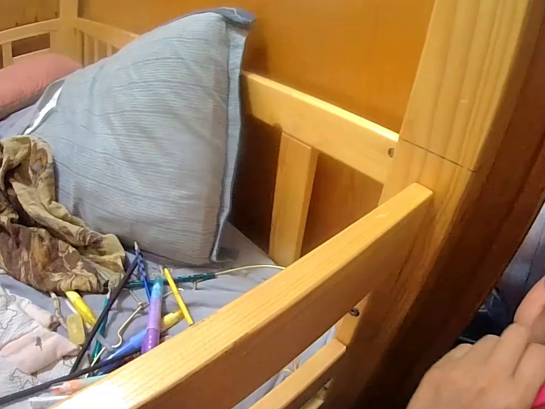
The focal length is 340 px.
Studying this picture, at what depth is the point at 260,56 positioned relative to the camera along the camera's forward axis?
55.0 cm

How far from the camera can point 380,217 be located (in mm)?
212

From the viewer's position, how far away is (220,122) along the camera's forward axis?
0.481 m

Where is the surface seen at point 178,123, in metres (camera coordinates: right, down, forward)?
(-0.137, -0.113, 0.464)

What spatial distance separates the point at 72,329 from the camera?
0.374 metres

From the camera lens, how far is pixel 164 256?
1.645ft

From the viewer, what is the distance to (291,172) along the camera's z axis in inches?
18.91

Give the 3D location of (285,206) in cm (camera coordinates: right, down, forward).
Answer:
(1.9, 0.3, 51.4)

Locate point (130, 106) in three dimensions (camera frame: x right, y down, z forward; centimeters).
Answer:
(-23.0, -14.9, 48.9)

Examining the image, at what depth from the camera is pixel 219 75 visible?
468mm

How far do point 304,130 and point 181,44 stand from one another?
9.28 inches

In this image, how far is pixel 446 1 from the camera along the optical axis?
184 millimetres

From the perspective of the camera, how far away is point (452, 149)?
0.735 ft
